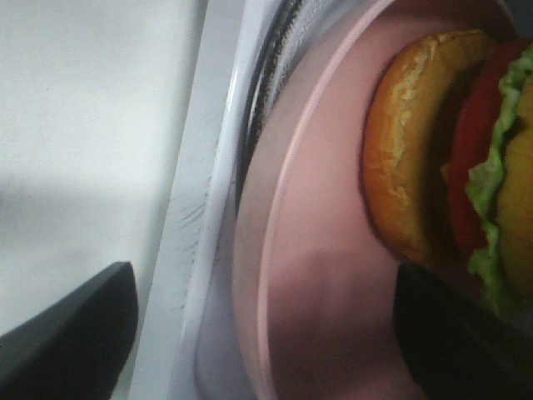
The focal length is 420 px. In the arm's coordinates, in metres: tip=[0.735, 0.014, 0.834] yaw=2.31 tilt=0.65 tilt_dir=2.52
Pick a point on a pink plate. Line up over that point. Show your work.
Pink plate: pixel (315, 274)
Where the gripper would land: (208, 254)
Gap right in the image ~ 0.045 m
Gap up in the image ~ -0.017 m
Image right, in the arm's axes = (cos(yaw), sin(yaw)) = (cos(2.31), sin(2.31)) = (-0.674, 0.739)
Image up, in the arm's axes = (-sin(yaw), cos(yaw)) = (-0.739, -0.674)
Move = gap right * image right + gap up * image up = 0.045 * (-0.674, 0.739) + (-0.017) * (-0.739, -0.674) = (-0.018, 0.045) m
New position = tip + move = (0.735, 0.014) + (-0.018, 0.045) = (0.717, 0.059) m
Distance to move = sqrt((-0.018)**2 + 0.045**2) = 0.048 m
Lined up already (within 0.02 m)? 0.048 >= 0.02, so no
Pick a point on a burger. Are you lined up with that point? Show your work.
Burger: pixel (476, 181)
Where the gripper would land: (208, 254)
Gap right in the image ~ 0.062 m
Gap up in the image ~ 0.030 m
Image right, in the arm's axes = (cos(yaw), sin(yaw)) = (cos(2.31), sin(2.31)) = (-0.674, 0.739)
Image up, in the arm's axes = (-sin(yaw), cos(yaw)) = (-0.739, -0.674)
Move = gap right * image right + gap up * image up = 0.062 * (-0.674, 0.739) + 0.030 * (-0.739, -0.674) = (-0.064, 0.026) m
New position = tip + move = (0.735, 0.014) + (-0.064, 0.026) = (0.671, 0.040) m
Distance to move = sqrt((-0.064)**2 + 0.026**2) = 0.069 m
Lined up (within 0.02 m)? 0.069 >= 0.02, so no
